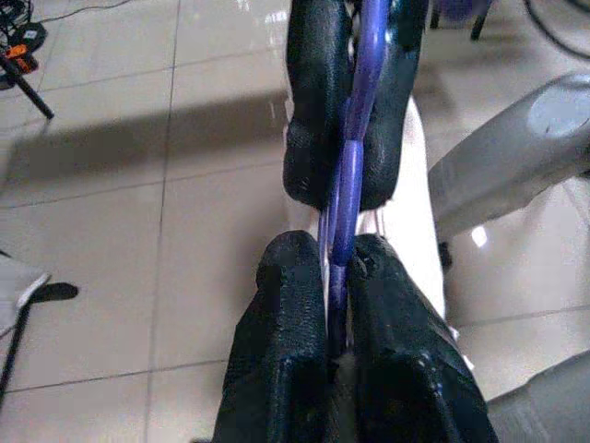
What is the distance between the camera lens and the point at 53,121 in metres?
1.27

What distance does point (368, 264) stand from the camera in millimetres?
76

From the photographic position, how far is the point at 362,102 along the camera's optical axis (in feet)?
0.23

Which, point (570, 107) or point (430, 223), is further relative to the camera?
point (570, 107)

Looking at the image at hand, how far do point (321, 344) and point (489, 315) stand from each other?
917mm

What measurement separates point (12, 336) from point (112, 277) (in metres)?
0.27

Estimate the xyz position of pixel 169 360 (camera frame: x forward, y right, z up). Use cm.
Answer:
(86.6, -30.0, -32.5)

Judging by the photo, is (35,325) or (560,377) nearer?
(560,377)

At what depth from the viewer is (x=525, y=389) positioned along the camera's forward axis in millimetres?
333

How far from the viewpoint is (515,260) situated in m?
0.90

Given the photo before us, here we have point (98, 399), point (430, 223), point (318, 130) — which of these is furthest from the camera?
point (98, 399)

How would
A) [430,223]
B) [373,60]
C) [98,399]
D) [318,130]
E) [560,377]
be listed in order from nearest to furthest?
1. [373,60]
2. [318,130]
3. [430,223]
4. [560,377]
5. [98,399]

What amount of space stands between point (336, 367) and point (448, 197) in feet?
1.28

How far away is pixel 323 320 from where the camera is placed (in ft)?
0.21

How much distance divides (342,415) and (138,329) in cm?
94.8

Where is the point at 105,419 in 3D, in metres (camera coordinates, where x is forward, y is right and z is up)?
(0.820, -0.425, -0.439)

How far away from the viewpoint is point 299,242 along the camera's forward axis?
80mm

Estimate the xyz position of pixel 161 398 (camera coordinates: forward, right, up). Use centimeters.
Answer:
(83.1, -30.5, -39.7)

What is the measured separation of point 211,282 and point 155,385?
26.0 cm

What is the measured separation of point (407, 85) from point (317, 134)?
0.087ft

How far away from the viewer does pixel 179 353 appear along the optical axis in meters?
0.87

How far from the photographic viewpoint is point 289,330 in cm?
6.1

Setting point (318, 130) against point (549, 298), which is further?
point (549, 298)
